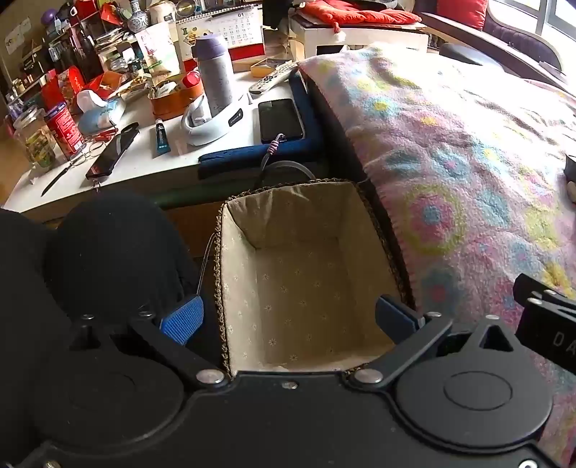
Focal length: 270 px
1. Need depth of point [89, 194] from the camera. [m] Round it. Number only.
0.44
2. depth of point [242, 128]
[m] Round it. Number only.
0.48
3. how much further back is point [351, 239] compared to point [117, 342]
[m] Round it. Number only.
0.27
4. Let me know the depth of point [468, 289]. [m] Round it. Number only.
0.19
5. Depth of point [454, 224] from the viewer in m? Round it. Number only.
0.22
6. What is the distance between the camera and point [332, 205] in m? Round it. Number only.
0.36
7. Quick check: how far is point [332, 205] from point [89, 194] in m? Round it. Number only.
0.48
